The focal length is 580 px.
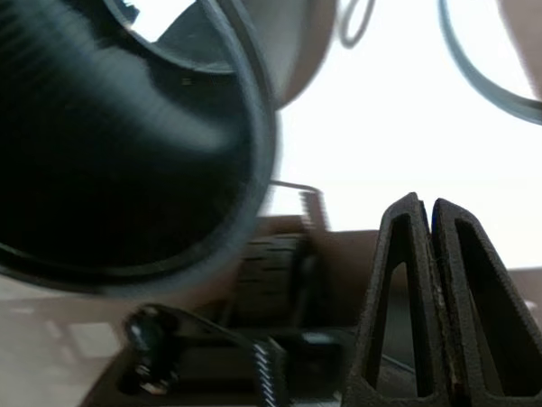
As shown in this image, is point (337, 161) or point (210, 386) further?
point (337, 161)

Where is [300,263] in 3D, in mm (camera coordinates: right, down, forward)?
(33, 64, 616)

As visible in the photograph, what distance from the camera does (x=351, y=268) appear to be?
2.240 feet

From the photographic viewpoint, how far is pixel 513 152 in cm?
54.4

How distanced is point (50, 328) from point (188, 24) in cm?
54.3

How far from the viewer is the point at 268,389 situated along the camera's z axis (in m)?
0.43

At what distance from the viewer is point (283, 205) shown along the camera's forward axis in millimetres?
659

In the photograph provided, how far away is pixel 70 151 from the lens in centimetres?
46.6

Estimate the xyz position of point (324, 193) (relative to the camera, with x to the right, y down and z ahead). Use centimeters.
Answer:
(6.0, -1.1, 63.5)

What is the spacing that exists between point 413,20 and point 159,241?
289 millimetres

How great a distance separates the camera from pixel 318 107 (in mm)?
578

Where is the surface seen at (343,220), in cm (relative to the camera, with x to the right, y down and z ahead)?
(8.2, 1.9, 64.7)

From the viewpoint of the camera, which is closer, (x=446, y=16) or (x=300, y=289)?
(x=446, y=16)

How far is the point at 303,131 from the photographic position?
0.60 m

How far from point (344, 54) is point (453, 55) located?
0.10 m

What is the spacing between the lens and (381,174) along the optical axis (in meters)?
0.60

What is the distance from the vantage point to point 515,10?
0.47 m

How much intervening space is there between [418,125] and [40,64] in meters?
0.32

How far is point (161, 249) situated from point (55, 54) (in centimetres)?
20.3

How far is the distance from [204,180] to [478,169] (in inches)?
11.32
